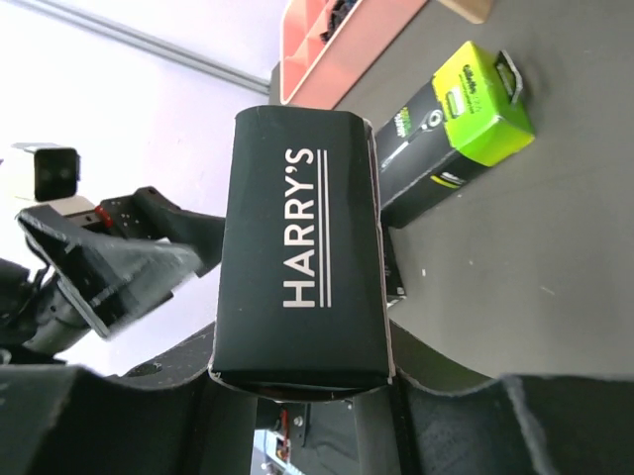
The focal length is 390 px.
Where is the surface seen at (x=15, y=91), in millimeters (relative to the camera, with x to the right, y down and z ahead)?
(-618, -306, 787)

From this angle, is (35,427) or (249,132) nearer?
(35,427)

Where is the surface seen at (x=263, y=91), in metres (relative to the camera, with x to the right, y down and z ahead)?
(-0.149, -0.413, 1.072)

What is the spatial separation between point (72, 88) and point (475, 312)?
3.042 feet

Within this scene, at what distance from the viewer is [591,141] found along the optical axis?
0.29m

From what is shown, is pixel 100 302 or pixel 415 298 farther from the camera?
pixel 415 298

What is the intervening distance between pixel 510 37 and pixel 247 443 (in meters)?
0.43

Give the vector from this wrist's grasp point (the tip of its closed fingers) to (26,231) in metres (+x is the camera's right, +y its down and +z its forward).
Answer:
(-0.192, -0.027, 0.109)

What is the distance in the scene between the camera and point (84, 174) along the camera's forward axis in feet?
2.73

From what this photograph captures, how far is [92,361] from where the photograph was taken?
0.79 m

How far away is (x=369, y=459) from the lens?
0.09m

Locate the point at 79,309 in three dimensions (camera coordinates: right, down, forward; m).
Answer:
(-0.160, 0.046, 0.259)

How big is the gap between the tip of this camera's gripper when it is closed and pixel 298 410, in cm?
49.9

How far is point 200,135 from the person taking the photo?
97.9cm

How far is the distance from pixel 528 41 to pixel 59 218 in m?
0.42

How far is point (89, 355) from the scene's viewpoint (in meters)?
0.79

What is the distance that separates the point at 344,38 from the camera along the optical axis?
1.754 ft

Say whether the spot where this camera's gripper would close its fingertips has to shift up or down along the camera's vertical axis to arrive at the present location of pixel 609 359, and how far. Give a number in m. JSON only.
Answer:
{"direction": "down", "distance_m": 0.061}

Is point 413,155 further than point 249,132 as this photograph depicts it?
Yes

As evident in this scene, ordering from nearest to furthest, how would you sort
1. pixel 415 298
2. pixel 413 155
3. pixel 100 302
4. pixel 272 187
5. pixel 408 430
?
pixel 408 430 → pixel 272 187 → pixel 100 302 → pixel 413 155 → pixel 415 298

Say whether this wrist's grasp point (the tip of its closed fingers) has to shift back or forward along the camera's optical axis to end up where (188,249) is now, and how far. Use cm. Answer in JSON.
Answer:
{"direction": "forward", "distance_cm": 10.0}

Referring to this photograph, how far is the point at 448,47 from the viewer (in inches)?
17.81

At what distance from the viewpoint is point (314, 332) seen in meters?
0.07

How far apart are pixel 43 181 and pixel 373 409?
0.32 meters

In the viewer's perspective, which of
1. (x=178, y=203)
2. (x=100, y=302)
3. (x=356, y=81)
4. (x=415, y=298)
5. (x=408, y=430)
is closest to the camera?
(x=408, y=430)

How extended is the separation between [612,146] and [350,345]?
0.31 meters

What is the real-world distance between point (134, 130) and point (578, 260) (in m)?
0.91
